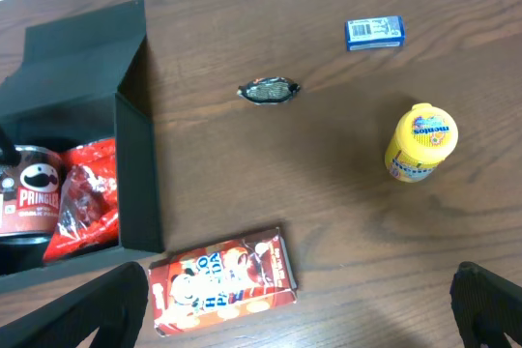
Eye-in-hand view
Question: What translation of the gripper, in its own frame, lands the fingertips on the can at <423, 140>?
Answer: 11.6 cm right, 2.3 cm down, 20.7 cm forward

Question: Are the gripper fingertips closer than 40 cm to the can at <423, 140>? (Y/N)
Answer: Y

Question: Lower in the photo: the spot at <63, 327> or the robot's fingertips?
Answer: the spot at <63, 327>

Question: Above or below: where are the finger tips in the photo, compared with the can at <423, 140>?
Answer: below

